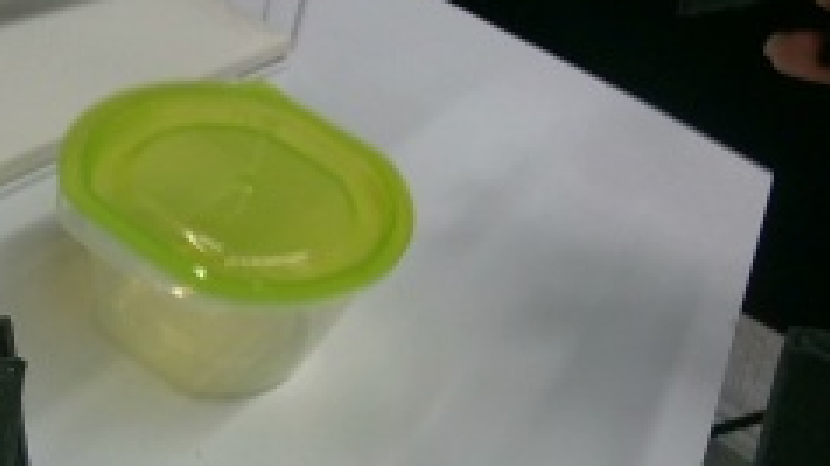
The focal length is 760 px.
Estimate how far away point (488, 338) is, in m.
0.302
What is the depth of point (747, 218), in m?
0.441
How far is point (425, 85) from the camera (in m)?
0.451
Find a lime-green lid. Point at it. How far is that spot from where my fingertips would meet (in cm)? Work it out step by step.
Where the fingertips would meet: pixel (387, 369), depth ≈ 11.2 cm
Lime-green lid: pixel (243, 194), depth ≈ 22.8 cm
Ahead = object depth - fingertip depth = 22.8 - 11.2 = 11.6 cm
Right of the fingertips ≈ -3.2 cm
Down from the fingertips ≈ -4.6 cm
Straight-line distance = √(ahead² + right² + down²) = √(11.6² + (-3.2)² + (-4.6)²) = 12.9 cm
